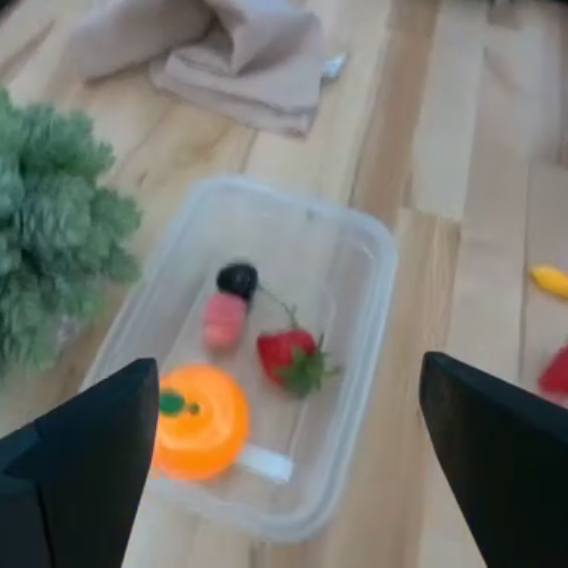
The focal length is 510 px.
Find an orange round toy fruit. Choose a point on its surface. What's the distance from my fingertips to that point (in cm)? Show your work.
Where the fingertips would meet: pixel (287, 378), depth ≈ 11.0 cm
Orange round toy fruit: pixel (199, 422), depth ≈ 23.2 cm
Forward = object depth − fingertip depth = 23.2 − 11.0 = 12.2 cm
Right of the fingertips ≈ -2.8 cm
Down from the fingertips ≈ 4.1 cm
Straight-line distance = √(forward² + right² + down²) = √(12.2² + (-2.8)² + 4.1²) = 13.2 cm
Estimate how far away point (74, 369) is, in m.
0.289
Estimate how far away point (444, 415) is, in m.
0.095
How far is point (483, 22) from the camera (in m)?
0.464
